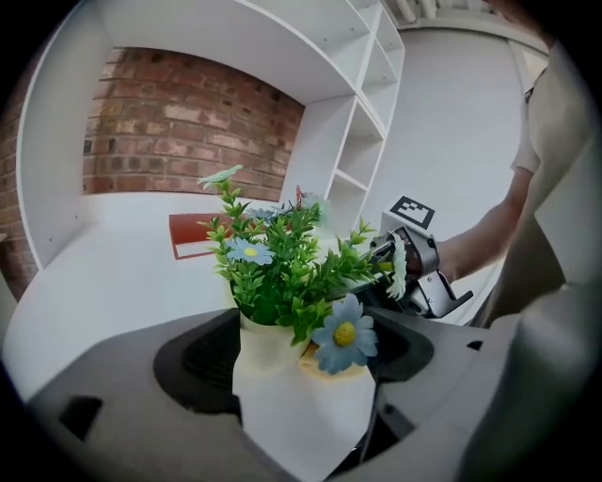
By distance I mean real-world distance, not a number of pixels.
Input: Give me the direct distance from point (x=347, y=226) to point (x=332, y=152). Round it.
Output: 36 centimetres
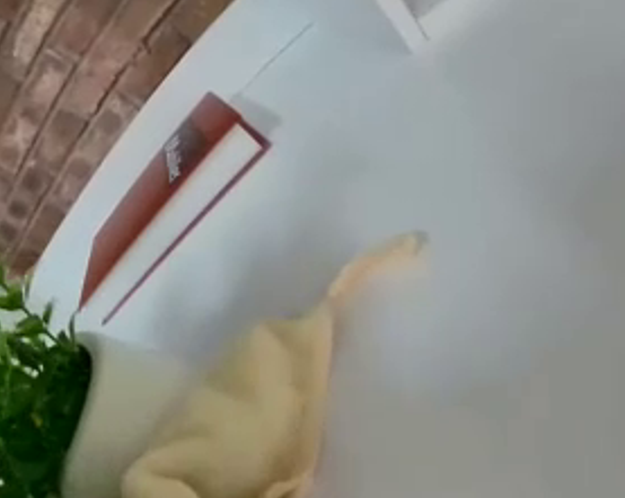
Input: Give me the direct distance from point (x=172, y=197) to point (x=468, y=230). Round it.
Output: 23 centimetres
